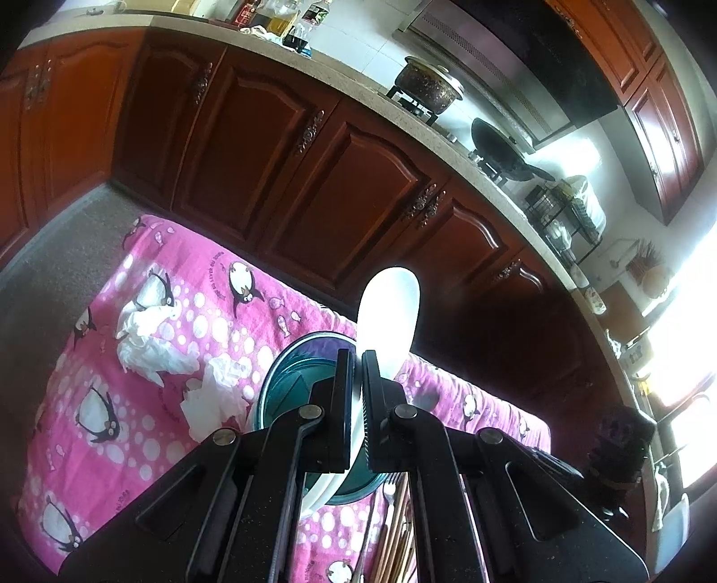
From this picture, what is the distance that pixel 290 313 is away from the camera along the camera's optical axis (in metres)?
0.317

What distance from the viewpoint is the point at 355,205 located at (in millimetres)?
855

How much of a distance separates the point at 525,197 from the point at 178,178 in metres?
1.687

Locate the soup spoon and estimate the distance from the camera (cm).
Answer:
(388, 323), 13.1 cm

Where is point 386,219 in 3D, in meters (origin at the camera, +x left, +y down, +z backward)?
(-0.105, -0.241, -0.879)

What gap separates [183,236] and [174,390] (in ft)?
0.590

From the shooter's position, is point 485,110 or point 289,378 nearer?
point 289,378

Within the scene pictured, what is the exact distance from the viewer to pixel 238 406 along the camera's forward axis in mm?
236

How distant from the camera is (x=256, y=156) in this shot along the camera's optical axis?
754 millimetres

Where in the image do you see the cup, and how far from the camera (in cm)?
(296, 386), 20.8 cm

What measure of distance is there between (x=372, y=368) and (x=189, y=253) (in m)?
0.271

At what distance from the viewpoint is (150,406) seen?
192mm

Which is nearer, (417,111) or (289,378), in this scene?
(289,378)

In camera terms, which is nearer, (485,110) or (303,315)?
(303,315)

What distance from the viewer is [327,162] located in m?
0.762

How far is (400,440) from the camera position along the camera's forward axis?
0.072m

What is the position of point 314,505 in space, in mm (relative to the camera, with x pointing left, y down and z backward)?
(19, 102, -104)

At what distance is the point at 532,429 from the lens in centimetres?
45.7

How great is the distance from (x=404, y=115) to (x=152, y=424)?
2.697 feet
